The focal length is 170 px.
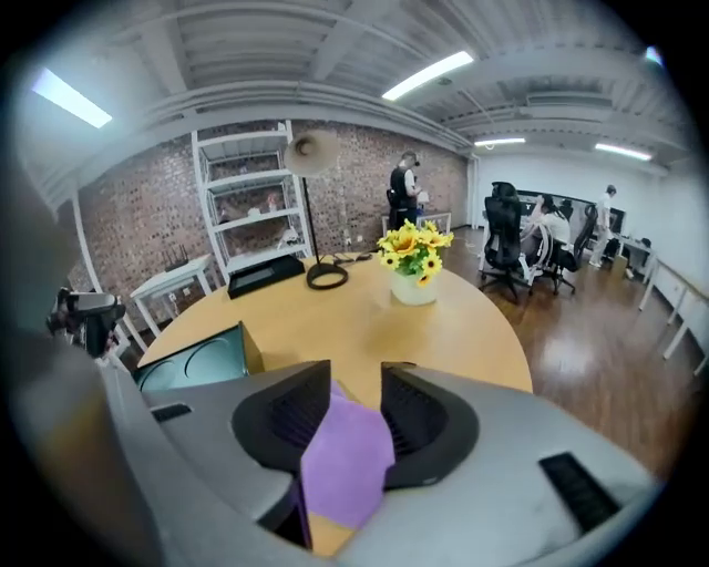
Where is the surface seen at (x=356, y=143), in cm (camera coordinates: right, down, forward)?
(1.2, -228.4, 238.0)

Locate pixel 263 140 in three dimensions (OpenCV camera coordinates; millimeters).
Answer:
(-996, -1495, 1360)

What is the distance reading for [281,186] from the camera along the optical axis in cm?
203.9

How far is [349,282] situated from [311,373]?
44.3 centimetres

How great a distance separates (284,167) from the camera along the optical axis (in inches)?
77.47

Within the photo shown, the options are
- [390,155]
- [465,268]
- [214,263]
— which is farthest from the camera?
[390,155]

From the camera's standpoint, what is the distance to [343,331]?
33.2 centimetres

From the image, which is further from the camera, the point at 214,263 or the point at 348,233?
the point at 348,233

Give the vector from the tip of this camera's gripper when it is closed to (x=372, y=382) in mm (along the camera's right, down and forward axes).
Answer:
(33, 101, 117)

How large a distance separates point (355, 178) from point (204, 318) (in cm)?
284.8

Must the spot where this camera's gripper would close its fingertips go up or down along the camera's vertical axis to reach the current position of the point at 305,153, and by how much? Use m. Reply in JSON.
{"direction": "up", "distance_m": 0.401}

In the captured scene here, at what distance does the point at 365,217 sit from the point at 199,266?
2.505 meters

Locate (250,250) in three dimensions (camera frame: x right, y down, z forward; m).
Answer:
(-1.443, -0.381, 2.080)

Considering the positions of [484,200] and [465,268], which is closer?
[484,200]

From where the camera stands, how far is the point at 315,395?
0.091m

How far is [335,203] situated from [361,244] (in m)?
0.861

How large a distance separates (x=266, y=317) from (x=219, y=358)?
0.217 m

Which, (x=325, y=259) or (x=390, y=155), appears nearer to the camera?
(x=325, y=259)

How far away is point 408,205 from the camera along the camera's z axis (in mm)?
2154

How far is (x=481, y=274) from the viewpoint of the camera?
2003 mm

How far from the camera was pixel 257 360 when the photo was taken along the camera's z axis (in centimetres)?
24.4

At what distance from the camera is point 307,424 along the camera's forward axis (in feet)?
0.258

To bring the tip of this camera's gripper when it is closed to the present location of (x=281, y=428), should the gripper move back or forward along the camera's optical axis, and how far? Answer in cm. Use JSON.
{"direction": "back", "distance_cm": 4.9}

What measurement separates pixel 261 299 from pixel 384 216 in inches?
110.63

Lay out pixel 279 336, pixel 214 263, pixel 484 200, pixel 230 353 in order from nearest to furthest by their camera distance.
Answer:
pixel 230 353
pixel 279 336
pixel 484 200
pixel 214 263

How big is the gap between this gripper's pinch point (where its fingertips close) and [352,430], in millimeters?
146

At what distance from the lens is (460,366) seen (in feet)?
0.720
